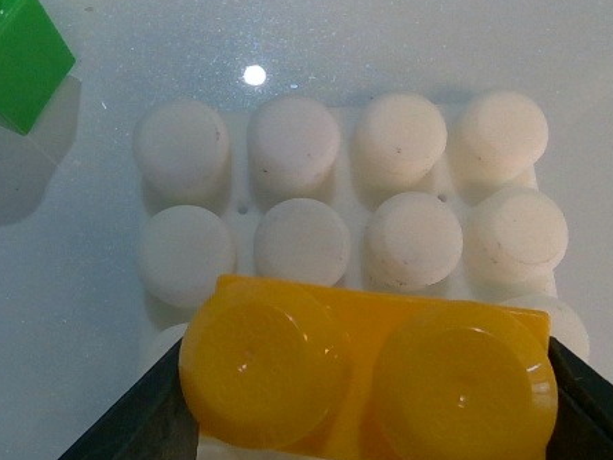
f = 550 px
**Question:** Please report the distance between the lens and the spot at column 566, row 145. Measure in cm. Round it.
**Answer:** 19

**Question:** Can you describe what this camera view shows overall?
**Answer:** A gripper with dark fingers is holding a toy brick above a studded brick plate on a smooth, pale surface. Part of another brick is visible at the upper left. A bright spot of light reflects off the surface near the top.

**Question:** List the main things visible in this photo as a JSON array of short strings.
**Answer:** ["yellow-orange toy brick", "white studded plate", "part of a green block", "dark gripper fingers", "pale smooth surface"]

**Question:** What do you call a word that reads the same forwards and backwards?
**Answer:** A word that reads the same in both directions is called a palindrome.

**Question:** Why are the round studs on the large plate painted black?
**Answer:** They aren't black; they're white.

